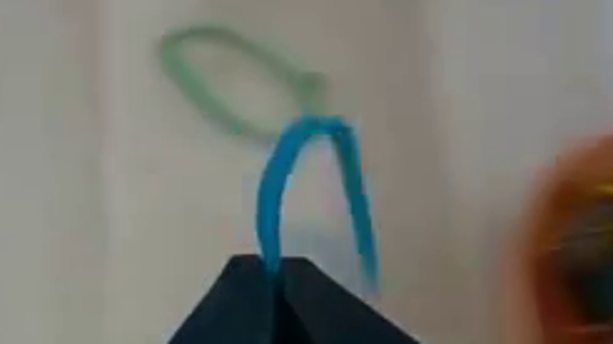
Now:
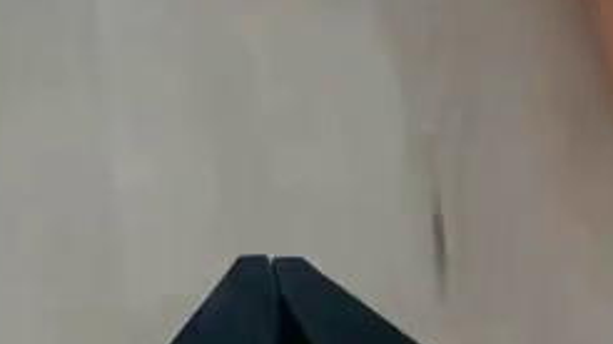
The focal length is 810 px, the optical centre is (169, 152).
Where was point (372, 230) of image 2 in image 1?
out of view
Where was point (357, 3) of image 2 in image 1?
out of view
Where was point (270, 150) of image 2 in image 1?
out of view
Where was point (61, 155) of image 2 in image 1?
out of view
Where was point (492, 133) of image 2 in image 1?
out of view
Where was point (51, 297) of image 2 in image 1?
out of view
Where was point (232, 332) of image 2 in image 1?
on the gripper
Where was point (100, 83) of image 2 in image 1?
out of view
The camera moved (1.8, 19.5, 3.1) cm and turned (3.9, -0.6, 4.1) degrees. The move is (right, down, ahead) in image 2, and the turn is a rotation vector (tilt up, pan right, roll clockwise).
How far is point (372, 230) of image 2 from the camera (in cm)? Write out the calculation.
Match in image 1: out of view, so can't triangulate
Depth by eye: about 24.4 cm
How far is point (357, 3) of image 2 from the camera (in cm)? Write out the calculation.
Match in image 1: out of view, so can't triangulate
Depth by eye: about 26.4 cm
